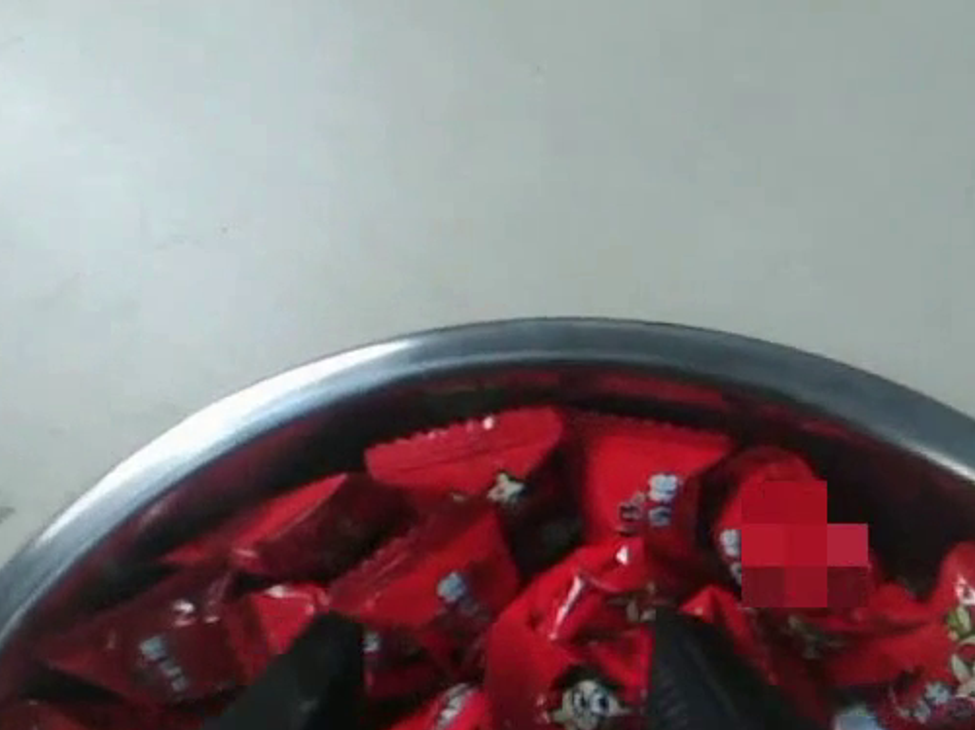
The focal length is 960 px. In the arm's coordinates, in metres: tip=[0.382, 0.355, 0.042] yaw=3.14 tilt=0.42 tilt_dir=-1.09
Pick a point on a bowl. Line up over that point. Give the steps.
Bowl: pixel (915, 468)
Spot straight below the gripper: (548, 630)
Gap right in the image ≈ 0.053 m
Gap up in the image ≈ 0.028 m
Image right, in the arm's axes = (cos(yaw), sin(yaw)) = (cos(3.14), sin(3.14)) = (-1.000, 0.002)
Image up, in the arm's axes = (-sin(yaw), cos(yaw)) = (-0.002, -1.000)
Move = gap right × image right + gap up × image up = 0.053 × (-1.000, 0.002) + 0.028 × (-0.002, -1.000) = (-0.053, -0.028) m
Goal = tip + move = (0.382, 0.355) + (-0.053, -0.028) = (0.329, 0.327) m
Length of the move = √((-0.053)² + (-0.028)²) = 0.060 m
Lined up already (within 0.02 m)? 0.060 ≥ 0.02, so no
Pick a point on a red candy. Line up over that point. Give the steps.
Red candy: pixel (158, 651)
Spot straight below the gripper: (548, 630)
Gap right in the image ≈ -0.064 m
Gap up in the image ≈ -0.005 m
Image right, in the arm's axes = (cos(yaw), sin(yaw)) = (cos(3.14), sin(3.14)) = (-1.000, 0.002)
Image up, in the arm's axes = (-sin(yaw), cos(yaw)) = (-0.002, -1.000)
Move = gap right × image right + gap up × image up = -0.064 × (-1.000, 0.002) + (-0.005) × (-0.002, -1.000) = (0.064, 0.005) m
Goal = tip + move = (0.382, 0.355) + (0.064, 0.005) = (0.446, 0.360) m
Length of the move = √(0.064² + 0.005²) = 0.064 m
Lined up already (within 0.02 m)? 0.064 ≥ 0.02, so no
